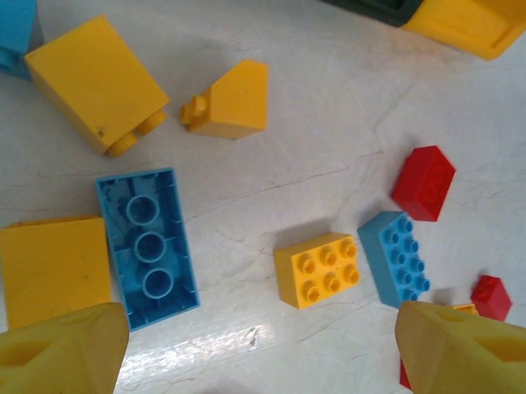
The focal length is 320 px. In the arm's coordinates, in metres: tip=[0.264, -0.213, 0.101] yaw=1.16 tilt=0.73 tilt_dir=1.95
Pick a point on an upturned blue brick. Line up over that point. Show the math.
Upturned blue brick: pixel (148, 246)
Spot straight below the gripper: (187, 281)
Error right in the picture ~ -0.017 m
Error up in the picture ~ 0.016 m
Picture right, in the arm's axes = (cos(yaw), sin(yaw)) = (cos(1.16), sin(1.16)) = (0.399, 0.917)
Picture up, in the arm's axes = (-sin(yaw), cos(yaw)) = (-0.917, 0.399)
Move = error right * picture right + error up * picture up = -0.017 * (0.399, 0.917) + 0.016 * (-0.917, 0.399) = (-0.021, -0.009) m
Goal = tip + move = (0.264, -0.213) + (-0.021, -0.009) = (0.243, -0.222) m
Distance to move = sqrt((-0.021)**2 + (-0.009)**2) = 0.023 m
Lined up before the move (within 0.02 m)? 0.023 >= 0.02, so no
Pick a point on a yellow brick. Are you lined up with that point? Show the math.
Yellow brick: pixel (318, 268)
Spot straight below the gripper: (187, 281)
Error right in the picture ~ 0.077 m
Error up in the picture ~ -0.002 m
Picture right, in the arm's axes = (cos(yaw), sin(yaw)) = (cos(1.16), sin(1.16)) = (0.399, 0.917)
Picture up, in the arm's axes = (-sin(yaw), cos(yaw)) = (-0.917, 0.399)
Move = error right * picture right + error up * picture up = 0.077 * (0.399, 0.917) + (-0.002) * (-0.917, 0.399) = (0.033, 0.070) m
Goal = tip + move = (0.264, -0.213) + (0.033, 0.070) = (0.297, -0.143) m
Distance to move = sqrt(0.033**2 + 0.070**2) = 0.077 m
Lined up (within 0.02 m)? 0.077 >= 0.02, so no
